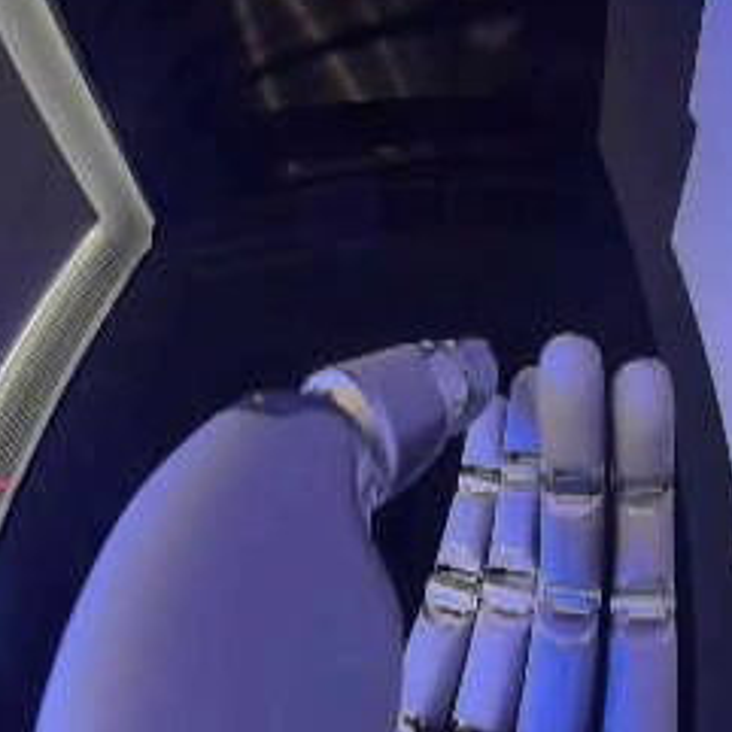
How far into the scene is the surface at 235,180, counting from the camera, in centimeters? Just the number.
162.8
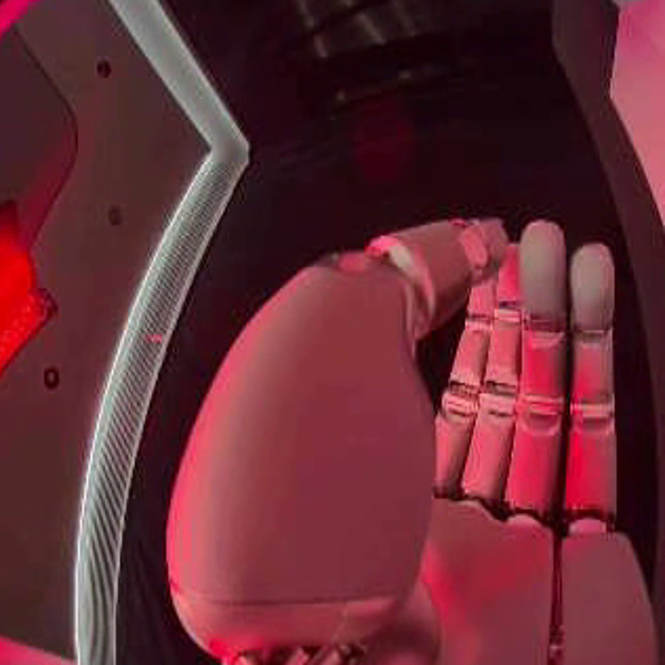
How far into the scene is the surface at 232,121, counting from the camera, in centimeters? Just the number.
159.5
